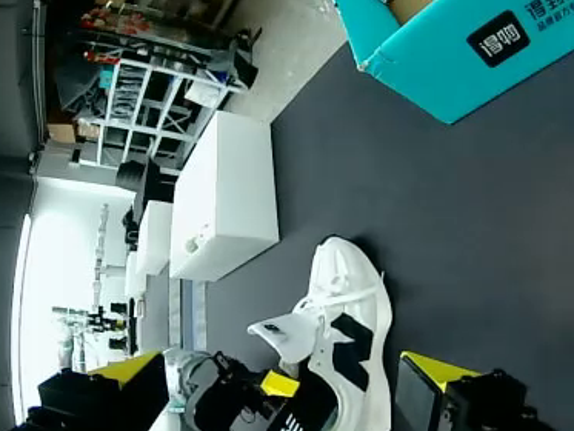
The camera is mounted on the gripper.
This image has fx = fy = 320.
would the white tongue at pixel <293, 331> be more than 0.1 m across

no

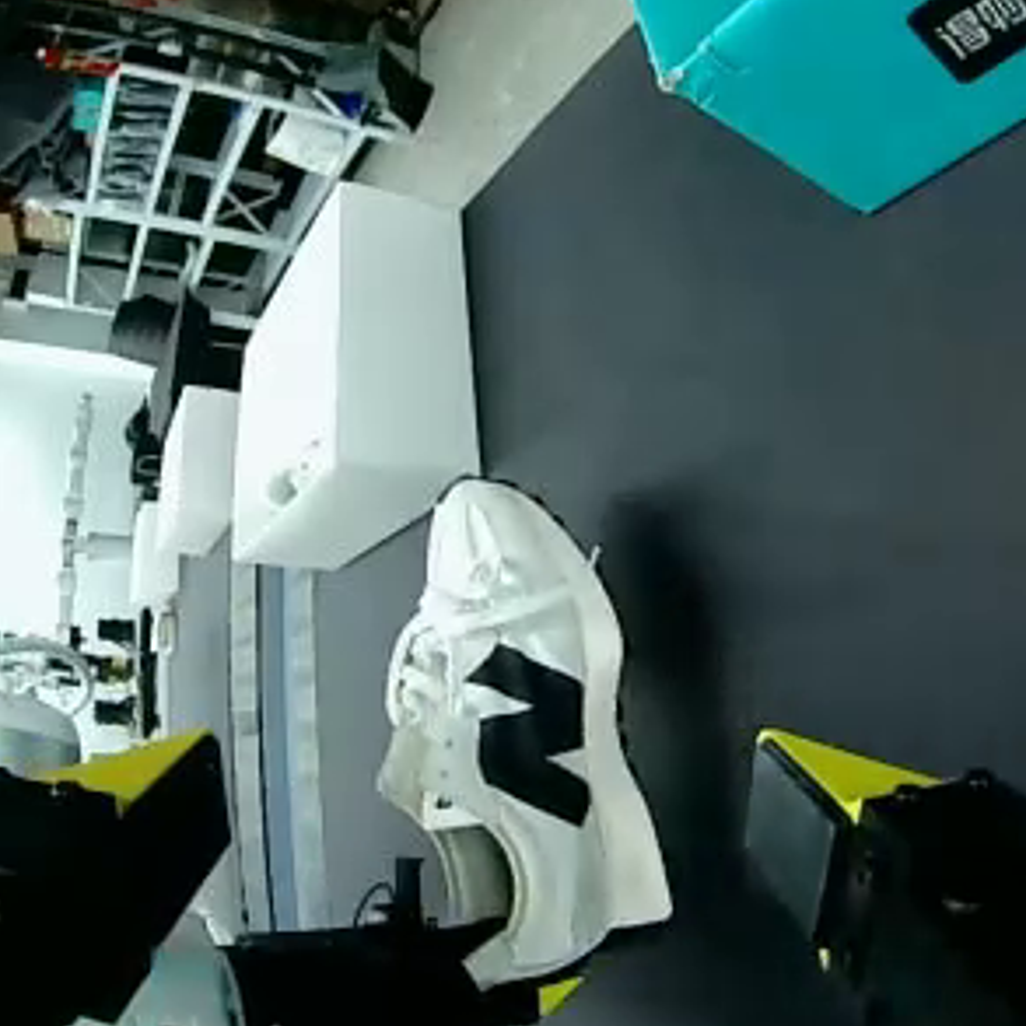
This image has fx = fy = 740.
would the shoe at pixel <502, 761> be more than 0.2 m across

no

